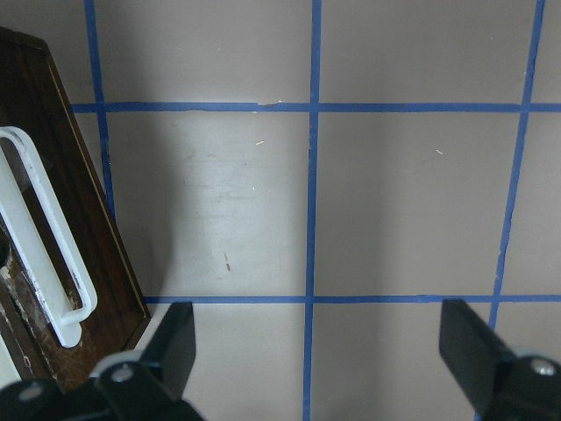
Does the end effector have to travel left to line up with the handle near (65, 319)? (Y/N) -> Y
Robot, how far forward along the gripper's pointing direction is the handle near (65, 319) from your fingertips (centimetres)? -> around 16.1 cm
